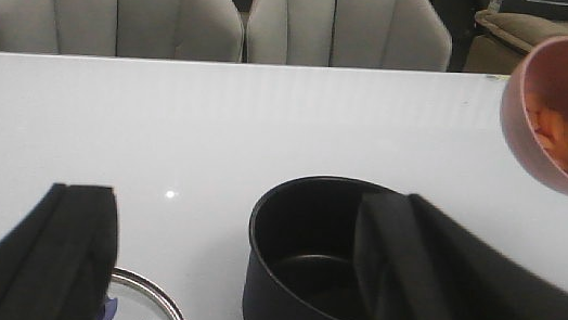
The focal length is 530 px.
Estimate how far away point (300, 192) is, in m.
0.470
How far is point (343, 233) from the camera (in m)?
0.492
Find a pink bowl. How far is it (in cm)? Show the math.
Position in the image: (553, 73)
Opposite edges: (545, 40), (545, 183)
Span in the image = 183 - 40 = 143 px
Actual span ≈ 11.2 cm
Depth = focal length × actual span / span in the image = 530 × 11.2 / 143 = 41.5 cm
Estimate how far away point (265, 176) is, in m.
0.623
